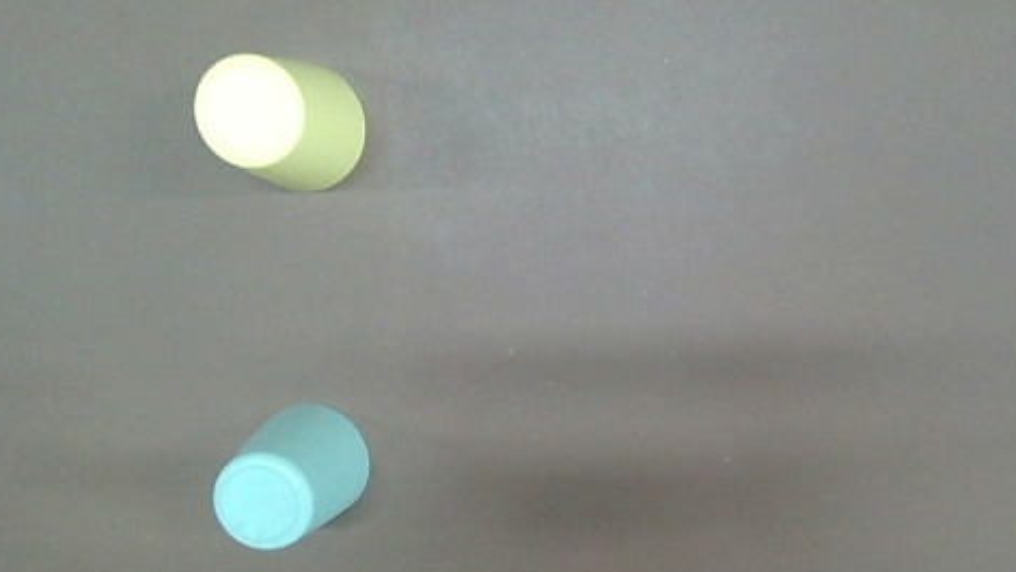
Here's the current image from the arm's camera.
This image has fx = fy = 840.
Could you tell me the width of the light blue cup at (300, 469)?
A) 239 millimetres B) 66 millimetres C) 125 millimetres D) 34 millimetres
B
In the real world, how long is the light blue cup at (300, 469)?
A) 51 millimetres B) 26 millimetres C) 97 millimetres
C
